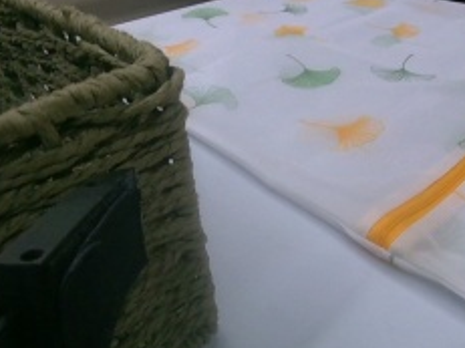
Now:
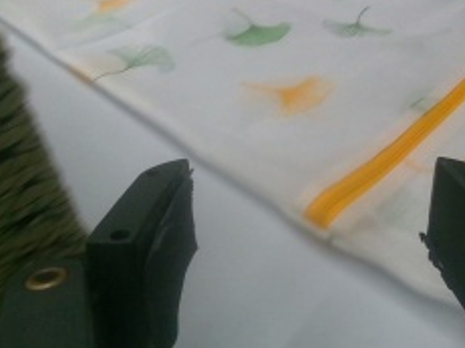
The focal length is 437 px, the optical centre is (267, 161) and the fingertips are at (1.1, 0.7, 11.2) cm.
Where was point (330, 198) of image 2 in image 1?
[389, 222]
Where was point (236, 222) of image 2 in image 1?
[304, 240]
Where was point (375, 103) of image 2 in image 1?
[424, 140]
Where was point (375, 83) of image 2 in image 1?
[423, 122]
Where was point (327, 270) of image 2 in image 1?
[387, 286]
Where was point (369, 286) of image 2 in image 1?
[430, 300]
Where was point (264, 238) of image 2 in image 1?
[331, 255]
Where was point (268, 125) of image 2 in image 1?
[327, 158]
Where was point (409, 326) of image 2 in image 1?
out of view
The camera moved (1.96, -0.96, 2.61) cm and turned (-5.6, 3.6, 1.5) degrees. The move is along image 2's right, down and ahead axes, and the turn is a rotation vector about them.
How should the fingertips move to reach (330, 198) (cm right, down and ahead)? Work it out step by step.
Match in image 1: (389, 222)
Lens distortion: small
Corrected for the turn = (389, 222) rotated by (5.6, -3.6, -1.5) degrees = (360, 176)
Disparity in x = 360 - 330 = 30 px
Pixels from centre = 360 - 267 = 93 px
Depth = (focal length * move right - pixels from centre * move ahead) / disparity = (437 * 1.96 - 93 * 2.61) / 30 = (856.52 - 242.73) / 30 = 613.79 / 30 = 20.5 cm
Right of the camera = (x - centre x) * depth / focal length = (330 - 267) * 20.5 / 437 = 3.0 cm
Down from the camera = (y - centre y) * depth / focal length = (198 - 161) * 20.5 / 437 = 1.7 cm
Offset = (right, down, depth) - fingertips = (3.0, 1.7, 20.5) - (1.1, 0.7, 11.2) = (1.9, 1.0, 9.3) cm
Between the fingers? no
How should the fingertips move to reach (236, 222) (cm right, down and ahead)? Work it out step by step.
Match in image 1: (304, 240)
Lens distortion: small
Corrected for the turn = (304, 240) rotated by (5.6, -3.6, -1.5) degrees = (278, 196)
Disparity in x = 278 - 236 = 42 px
Pixels from centre = 278 - 267 = 11 px
Depth = (focal length * move right - pixels from centre * move ahead) / disparity = (437 * 1.96 - 11 * 2.61) / 42 = (856.52 - 28.71) / 42 = 827.81 / 42 = 19.7 cm
Right of the camera = (x - centre x) * depth / focal length = (236 - 267) * 19.7 / 437 = -1.4 cm
Down from the camera = (y - centre y) * depth / focal length = (222 - 161) * 19.7 / 437 = 2.7 cm
Offset = (right, down, depth) - fingertips = (-1.4, 2.7, 19.7) - (1.1, 0.7, 11.2) = (-2.5, 2.0, 8.5) cm
Between the fingers? no
